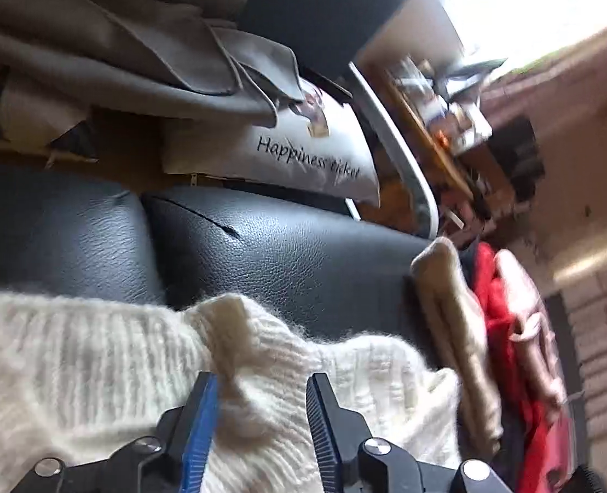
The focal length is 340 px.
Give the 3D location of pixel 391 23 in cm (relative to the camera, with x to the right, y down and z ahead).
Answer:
(32.6, -78.1, 97.0)

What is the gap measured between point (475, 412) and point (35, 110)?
0.539m

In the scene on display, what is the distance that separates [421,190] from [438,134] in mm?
644

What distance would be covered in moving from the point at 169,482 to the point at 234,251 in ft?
0.358

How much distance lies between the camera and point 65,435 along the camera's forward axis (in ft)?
0.222

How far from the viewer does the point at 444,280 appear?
0.303 metres

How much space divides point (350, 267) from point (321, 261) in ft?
0.107

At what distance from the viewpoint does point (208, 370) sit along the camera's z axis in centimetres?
11.3

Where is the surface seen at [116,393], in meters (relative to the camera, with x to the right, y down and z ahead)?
(-0.058, 0.045, 0.086)

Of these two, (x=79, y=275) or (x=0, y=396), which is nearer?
(x=0, y=396)

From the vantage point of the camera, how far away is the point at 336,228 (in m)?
0.238

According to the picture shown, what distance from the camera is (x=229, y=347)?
0.391 ft

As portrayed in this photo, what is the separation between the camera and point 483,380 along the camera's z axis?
0.301 meters

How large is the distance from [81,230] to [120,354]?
47 millimetres

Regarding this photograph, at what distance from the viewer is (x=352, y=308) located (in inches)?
8.47

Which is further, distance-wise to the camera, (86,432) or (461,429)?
(461,429)

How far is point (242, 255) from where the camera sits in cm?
15.7

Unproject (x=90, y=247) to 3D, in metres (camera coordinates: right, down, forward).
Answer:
(-0.074, -0.002, 0.102)

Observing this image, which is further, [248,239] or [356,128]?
[356,128]

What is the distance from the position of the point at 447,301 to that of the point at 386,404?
0.575 feet

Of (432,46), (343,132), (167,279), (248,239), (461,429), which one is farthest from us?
(432,46)

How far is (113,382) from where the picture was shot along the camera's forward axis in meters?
0.087

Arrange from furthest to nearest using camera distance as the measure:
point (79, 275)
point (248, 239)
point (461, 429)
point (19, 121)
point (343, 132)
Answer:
1. point (343, 132)
2. point (461, 429)
3. point (19, 121)
4. point (248, 239)
5. point (79, 275)
